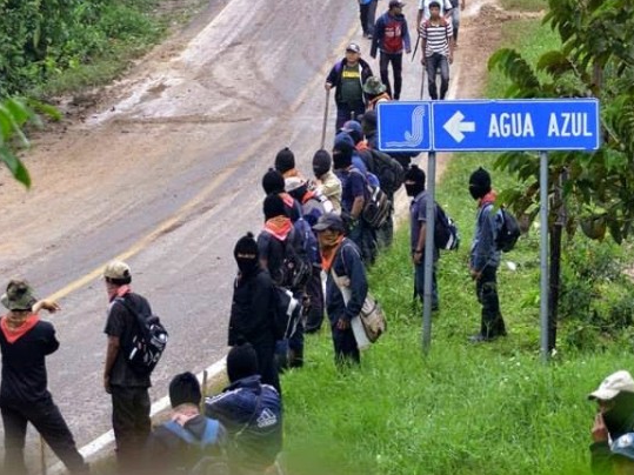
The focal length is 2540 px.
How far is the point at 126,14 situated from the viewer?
53.9 metres

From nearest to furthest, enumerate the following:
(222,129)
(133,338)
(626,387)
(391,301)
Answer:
(626,387) < (133,338) < (391,301) < (222,129)

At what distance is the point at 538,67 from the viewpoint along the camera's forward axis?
19.1 m

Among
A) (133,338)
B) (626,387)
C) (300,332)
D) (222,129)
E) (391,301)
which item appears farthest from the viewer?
(222,129)

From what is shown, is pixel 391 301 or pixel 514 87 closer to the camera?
pixel 514 87

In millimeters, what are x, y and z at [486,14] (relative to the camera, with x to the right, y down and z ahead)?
(3703, -4873, 55522)

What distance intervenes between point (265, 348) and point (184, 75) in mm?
30429

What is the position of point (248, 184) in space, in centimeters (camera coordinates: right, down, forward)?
(-99, -77, 3675)

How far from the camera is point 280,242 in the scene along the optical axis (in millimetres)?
20944

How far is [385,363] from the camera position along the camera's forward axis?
21.0m

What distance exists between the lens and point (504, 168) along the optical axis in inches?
774

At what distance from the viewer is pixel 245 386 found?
14.3 metres

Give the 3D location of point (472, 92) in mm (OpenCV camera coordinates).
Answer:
(2766, -2588, 45247)

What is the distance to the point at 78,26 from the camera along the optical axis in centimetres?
5093

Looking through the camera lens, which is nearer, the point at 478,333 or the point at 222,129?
the point at 478,333

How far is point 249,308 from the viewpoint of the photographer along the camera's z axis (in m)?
18.4

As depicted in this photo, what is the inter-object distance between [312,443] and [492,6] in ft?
128

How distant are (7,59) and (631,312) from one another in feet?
68.8

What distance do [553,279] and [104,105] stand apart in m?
23.7

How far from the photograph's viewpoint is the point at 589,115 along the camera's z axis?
18.4 m

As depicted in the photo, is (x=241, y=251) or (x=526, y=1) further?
(x=526, y=1)

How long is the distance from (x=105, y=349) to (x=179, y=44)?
2913 centimetres

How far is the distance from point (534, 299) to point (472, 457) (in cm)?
935
